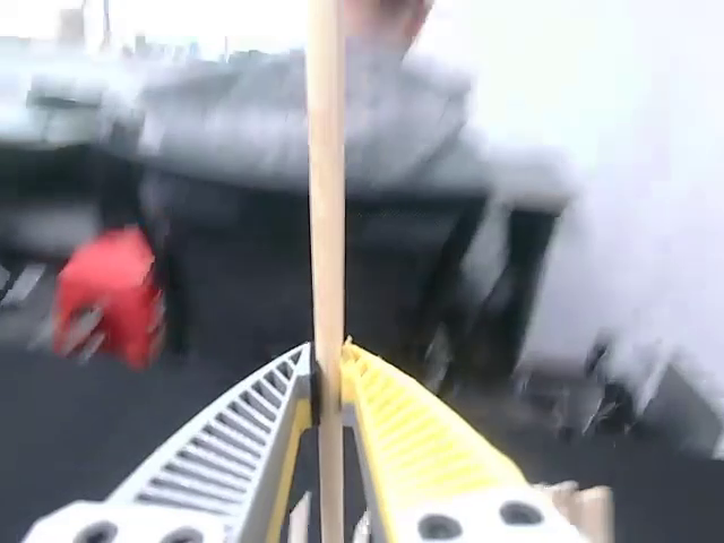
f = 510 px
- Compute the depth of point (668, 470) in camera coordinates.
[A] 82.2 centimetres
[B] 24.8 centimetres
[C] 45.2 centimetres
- [C]
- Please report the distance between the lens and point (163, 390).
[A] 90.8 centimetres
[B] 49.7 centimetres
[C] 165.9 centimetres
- [B]
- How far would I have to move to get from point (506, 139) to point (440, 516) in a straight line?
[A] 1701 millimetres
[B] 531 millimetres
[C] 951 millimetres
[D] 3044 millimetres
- [A]
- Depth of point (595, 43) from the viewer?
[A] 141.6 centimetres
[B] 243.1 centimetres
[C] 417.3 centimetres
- [A]
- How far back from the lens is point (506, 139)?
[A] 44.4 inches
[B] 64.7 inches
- [B]
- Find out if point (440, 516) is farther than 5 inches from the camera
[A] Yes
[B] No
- [B]
